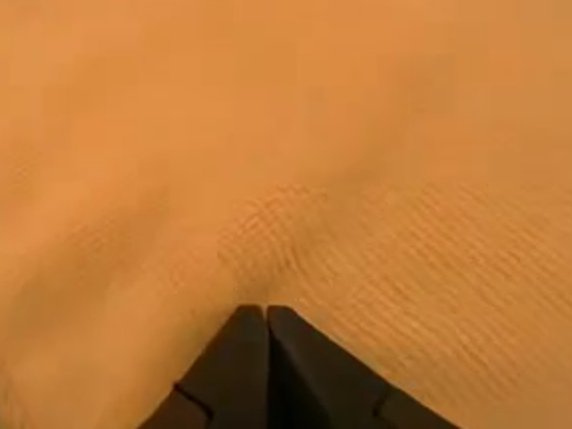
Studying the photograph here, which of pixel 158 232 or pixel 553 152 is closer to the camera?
pixel 158 232

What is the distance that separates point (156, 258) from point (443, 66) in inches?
2.94

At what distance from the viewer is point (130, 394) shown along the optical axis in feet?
0.337

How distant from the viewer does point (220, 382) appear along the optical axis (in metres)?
0.075

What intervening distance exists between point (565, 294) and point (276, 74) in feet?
0.229

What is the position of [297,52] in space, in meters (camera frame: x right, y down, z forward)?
(0.002, -0.034, 0.139)

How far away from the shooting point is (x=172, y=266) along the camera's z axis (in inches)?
4.48

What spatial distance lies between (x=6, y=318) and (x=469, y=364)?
8.0cm

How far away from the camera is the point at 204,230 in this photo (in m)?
0.118

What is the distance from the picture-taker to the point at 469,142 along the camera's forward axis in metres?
0.136

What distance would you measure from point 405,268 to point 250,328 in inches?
1.55

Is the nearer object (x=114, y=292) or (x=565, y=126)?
(x=114, y=292)

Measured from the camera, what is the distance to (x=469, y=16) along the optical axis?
149 mm

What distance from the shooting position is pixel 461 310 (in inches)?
4.73

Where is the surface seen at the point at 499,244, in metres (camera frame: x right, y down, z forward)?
(0.040, 0.006, 0.127)

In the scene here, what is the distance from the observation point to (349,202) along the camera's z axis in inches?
4.95

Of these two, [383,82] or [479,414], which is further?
[383,82]

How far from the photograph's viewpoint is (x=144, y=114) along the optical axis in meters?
0.126

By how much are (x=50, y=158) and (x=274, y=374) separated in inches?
2.44

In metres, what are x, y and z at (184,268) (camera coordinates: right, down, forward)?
(-0.018, 0.010, 0.114)
